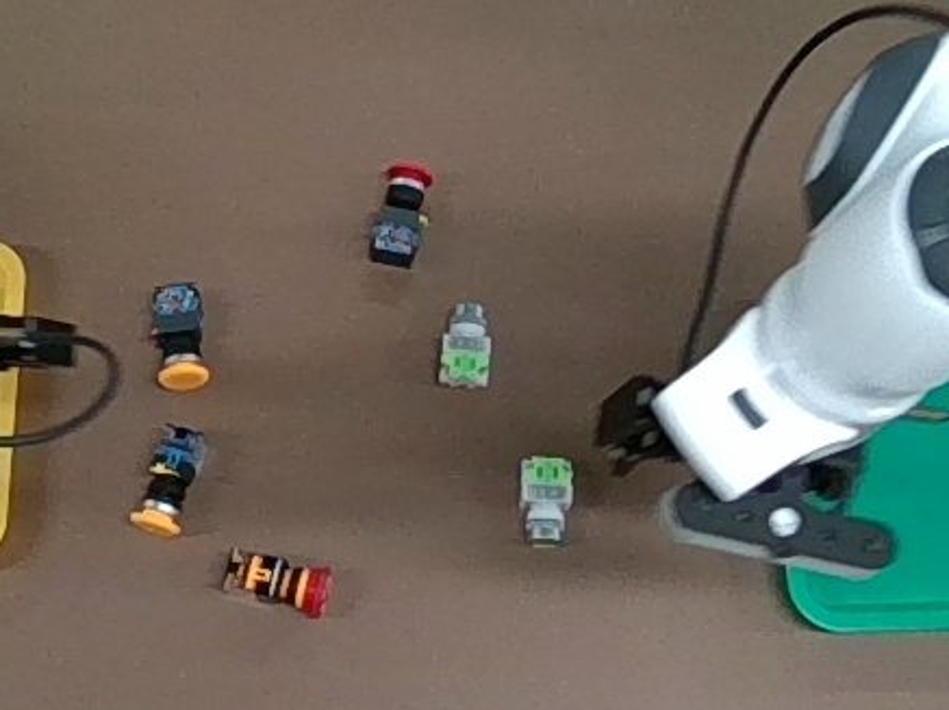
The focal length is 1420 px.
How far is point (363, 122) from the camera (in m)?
1.188
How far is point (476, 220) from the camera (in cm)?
115.9
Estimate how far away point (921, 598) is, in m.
1.051
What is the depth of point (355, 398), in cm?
110.9
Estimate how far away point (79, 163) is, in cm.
117.8
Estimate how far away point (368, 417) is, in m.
1.104
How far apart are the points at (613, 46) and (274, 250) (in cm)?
34.4
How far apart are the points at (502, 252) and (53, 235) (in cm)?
36.6
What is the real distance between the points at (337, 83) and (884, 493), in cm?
55.2
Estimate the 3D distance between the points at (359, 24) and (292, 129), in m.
0.114
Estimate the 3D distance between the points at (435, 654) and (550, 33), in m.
0.541
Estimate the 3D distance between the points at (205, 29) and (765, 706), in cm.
71.5
